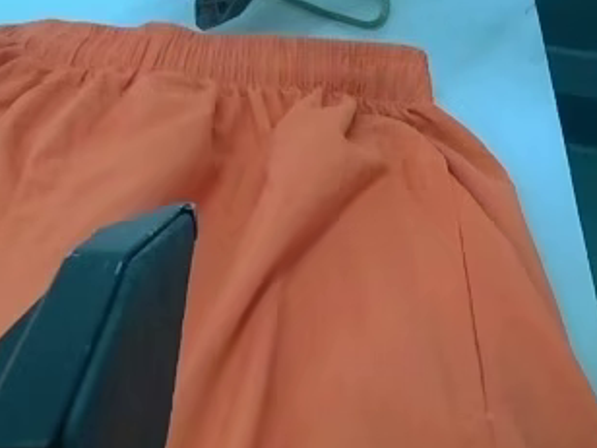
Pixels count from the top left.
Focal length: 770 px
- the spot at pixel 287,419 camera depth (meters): 0.216
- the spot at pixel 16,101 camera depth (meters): 0.348
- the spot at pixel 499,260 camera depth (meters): 0.262
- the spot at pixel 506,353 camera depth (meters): 0.229
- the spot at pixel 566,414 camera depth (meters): 0.213
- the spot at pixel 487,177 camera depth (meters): 0.303
